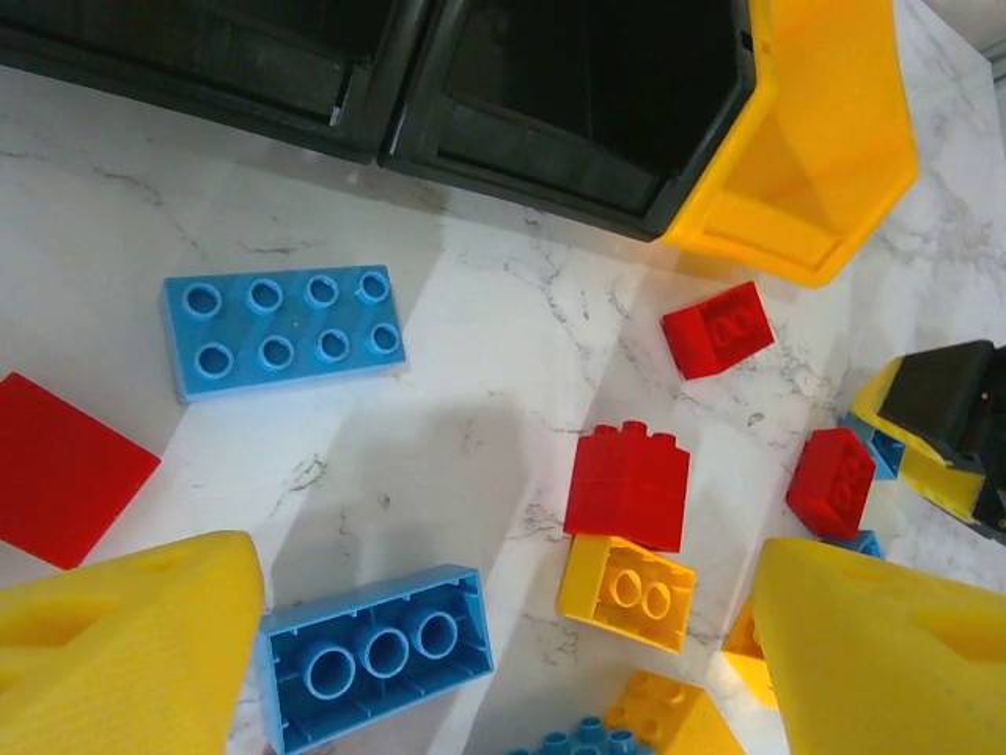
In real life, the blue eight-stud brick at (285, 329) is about 64 mm long.
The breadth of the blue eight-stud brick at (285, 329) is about 31 mm.
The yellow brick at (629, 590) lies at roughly 225 mm from the camera.
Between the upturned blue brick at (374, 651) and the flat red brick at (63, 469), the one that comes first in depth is the flat red brick.
